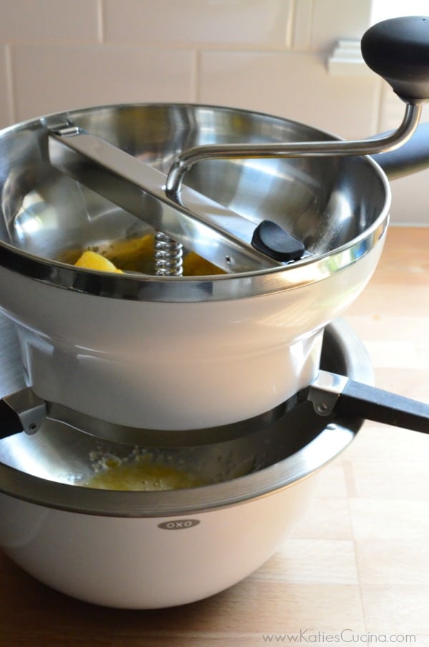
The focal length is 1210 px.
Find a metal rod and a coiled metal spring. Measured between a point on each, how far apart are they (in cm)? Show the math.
Metal rod: pixel (289, 151), depth ≈ 62.7 cm
Coiled metal spring: pixel (167, 256), depth ≈ 68.1 cm
Gap in the image plane ≈ 8.3 cm
Depth gap = 68.1 − 62.7 = 5.4 cm
Distance = √(gap in the image plane² + depth gap²) = √(8.3² + 5.4²) = 9.9 cm
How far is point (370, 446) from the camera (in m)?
0.819
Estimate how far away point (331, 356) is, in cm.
73.4
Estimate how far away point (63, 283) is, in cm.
56.7
